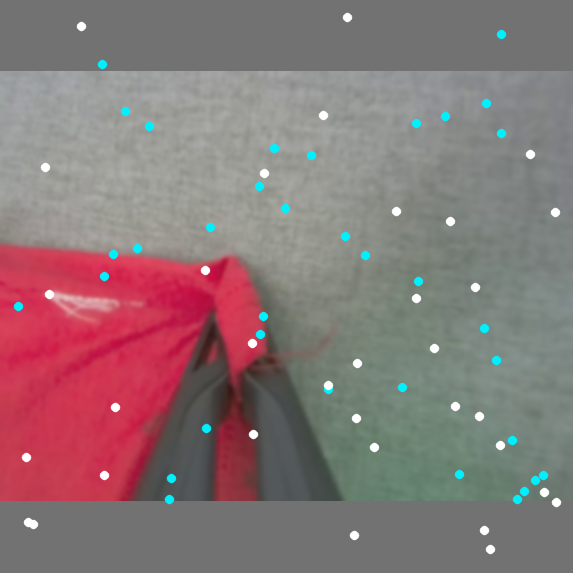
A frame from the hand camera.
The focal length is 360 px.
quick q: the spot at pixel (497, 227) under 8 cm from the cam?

no

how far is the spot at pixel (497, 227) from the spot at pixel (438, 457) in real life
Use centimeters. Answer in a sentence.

A straight line from the spot at pixel (438, 457) to the spot at pixel (497, 227) would be 5.8 cm long.

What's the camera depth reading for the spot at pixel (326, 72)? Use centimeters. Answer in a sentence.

From where the picture was taken, the spot at pixel (326, 72) is about 10.0 cm away.

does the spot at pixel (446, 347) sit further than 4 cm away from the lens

yes

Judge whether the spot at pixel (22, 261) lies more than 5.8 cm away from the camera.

yes

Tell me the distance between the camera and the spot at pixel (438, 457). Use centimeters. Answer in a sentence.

The spot at pixel (438, 457) appears at a camera distance of 9.2 cm.

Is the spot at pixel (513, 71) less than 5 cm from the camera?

no

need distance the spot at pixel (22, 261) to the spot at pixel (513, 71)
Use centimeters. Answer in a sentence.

Going straight from the spot at pixel (22, 261) to the spot at pixel (513, 71) covers 14.6 cm.

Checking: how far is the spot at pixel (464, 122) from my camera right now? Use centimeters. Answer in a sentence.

The distance from the camera to the spot at pixel (464, 122) is 9.8 cm.

